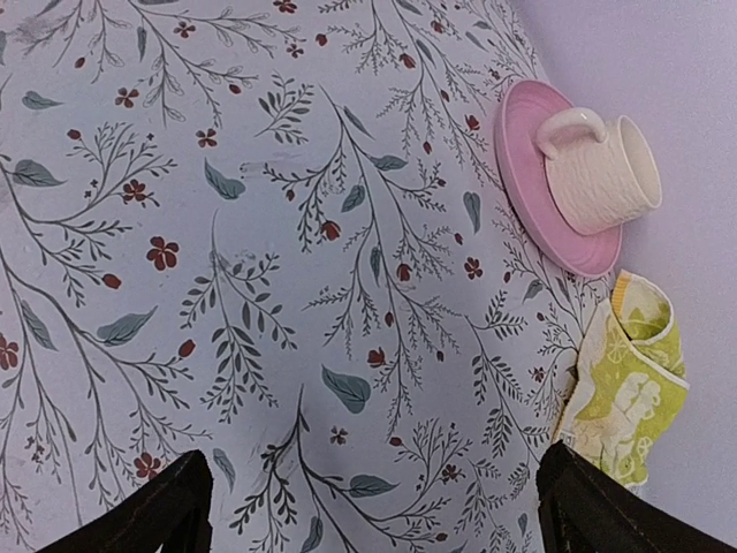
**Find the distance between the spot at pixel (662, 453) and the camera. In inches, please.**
14.7

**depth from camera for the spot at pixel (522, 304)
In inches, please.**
11.5

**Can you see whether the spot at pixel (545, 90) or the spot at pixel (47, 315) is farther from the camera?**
spot at pixel (545, 90)

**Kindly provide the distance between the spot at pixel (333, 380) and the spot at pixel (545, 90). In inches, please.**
13.3

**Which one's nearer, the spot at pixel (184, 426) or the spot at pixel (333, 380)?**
spot at pixel (184, 426)

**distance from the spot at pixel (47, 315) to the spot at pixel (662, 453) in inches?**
24.3

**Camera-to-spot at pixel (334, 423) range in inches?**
8.0

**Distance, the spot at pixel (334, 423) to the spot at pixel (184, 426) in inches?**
3.1

